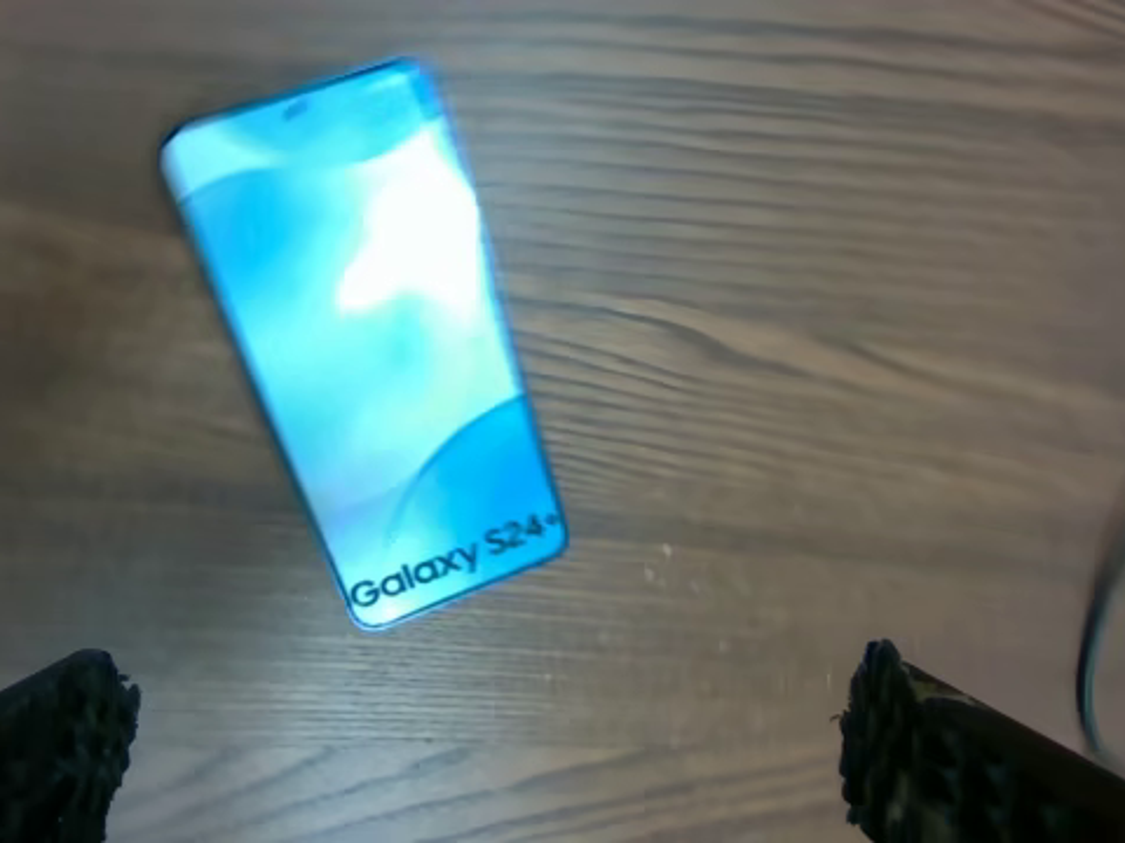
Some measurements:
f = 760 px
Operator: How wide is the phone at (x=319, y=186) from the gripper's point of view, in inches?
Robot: The phone at (x=319, y=186): about 2.9in.
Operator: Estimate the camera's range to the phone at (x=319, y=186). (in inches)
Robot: That's 8.2in.
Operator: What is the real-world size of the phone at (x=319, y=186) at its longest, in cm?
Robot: Around 15.4cm long.
